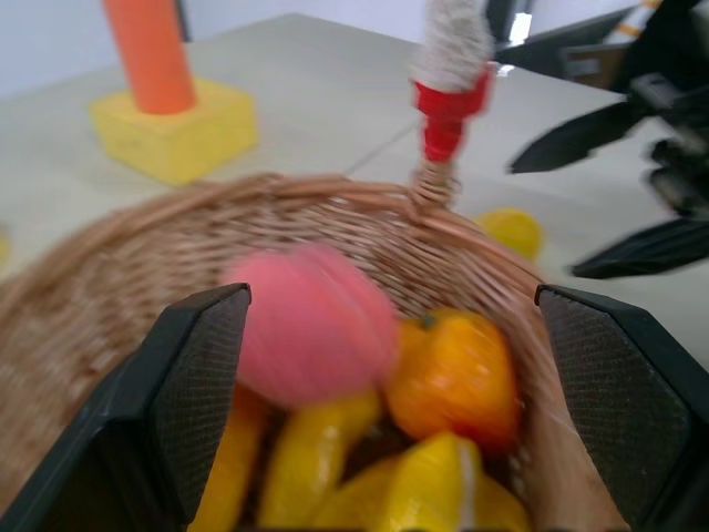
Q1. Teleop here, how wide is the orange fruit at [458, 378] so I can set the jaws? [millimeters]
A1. 46 millimeters

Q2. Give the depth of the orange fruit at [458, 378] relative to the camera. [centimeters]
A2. 16.0 centimeters

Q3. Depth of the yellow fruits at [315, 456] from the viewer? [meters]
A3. 0.160 meters

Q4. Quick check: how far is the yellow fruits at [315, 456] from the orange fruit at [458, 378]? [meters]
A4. 0.060 meters

